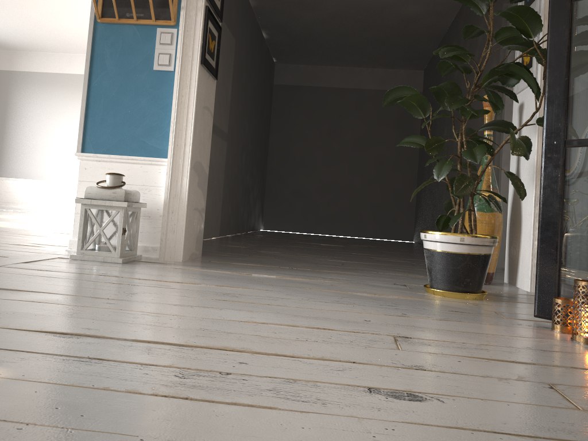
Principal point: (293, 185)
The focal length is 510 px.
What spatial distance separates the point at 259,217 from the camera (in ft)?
28.0

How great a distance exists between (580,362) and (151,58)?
2676 millimetres

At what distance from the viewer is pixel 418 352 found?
129 cm

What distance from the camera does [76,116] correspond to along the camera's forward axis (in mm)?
9418

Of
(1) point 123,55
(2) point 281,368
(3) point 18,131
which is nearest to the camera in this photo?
(2) point 281,368

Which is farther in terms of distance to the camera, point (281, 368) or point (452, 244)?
point (452, 244)

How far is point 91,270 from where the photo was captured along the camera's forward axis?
231cm

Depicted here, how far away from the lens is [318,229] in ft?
29.2

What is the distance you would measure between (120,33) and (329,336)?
2460 mm

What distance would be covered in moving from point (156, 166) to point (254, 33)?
441 centimetres

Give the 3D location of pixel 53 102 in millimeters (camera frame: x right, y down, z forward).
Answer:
(-4493, -1553, 9476)

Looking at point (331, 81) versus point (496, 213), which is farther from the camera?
point (331, 81)

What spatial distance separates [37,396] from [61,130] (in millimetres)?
9548

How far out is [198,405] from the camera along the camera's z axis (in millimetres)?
840

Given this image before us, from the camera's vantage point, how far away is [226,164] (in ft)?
19.2

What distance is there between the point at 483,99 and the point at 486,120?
0.77m

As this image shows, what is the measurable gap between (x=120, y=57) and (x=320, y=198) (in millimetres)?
6121

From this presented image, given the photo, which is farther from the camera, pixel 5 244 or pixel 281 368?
pixel 5 244

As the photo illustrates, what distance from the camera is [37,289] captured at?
1766 millimetres

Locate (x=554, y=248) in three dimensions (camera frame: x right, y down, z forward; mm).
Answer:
(953, 229, 1859)

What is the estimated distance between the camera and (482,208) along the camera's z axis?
9.62ft

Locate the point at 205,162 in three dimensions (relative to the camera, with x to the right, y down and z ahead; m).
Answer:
(-0.58, -0.15, 3.30)

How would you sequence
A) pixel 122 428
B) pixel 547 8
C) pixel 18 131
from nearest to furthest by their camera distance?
pixel 122 428
pixel 547 8
pixel 18 131
